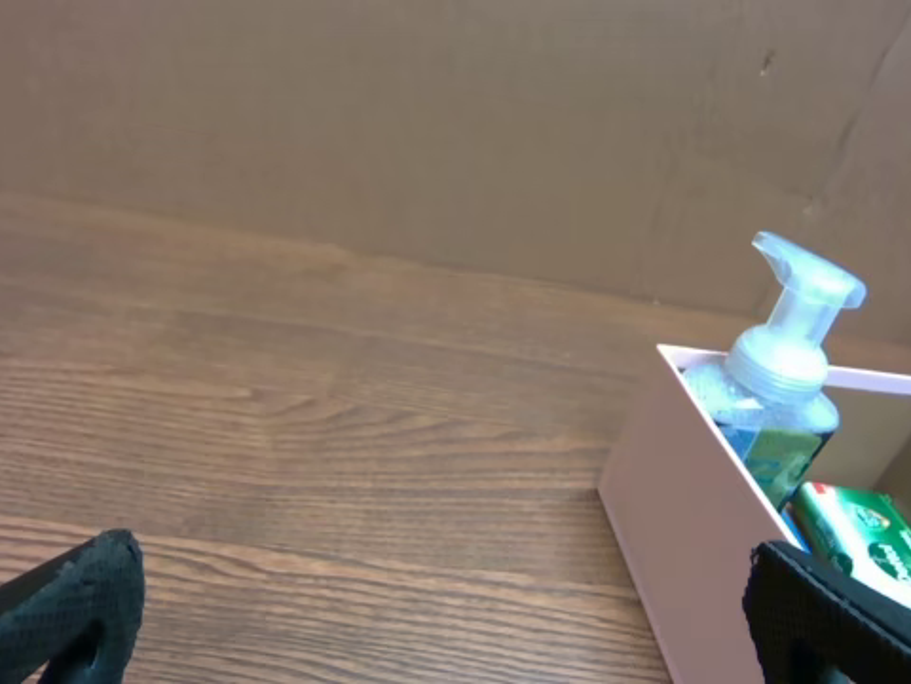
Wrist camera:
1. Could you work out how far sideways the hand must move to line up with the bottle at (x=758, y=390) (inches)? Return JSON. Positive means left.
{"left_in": -5.7}
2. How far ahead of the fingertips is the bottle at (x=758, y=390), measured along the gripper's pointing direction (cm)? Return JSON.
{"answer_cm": 17.7}
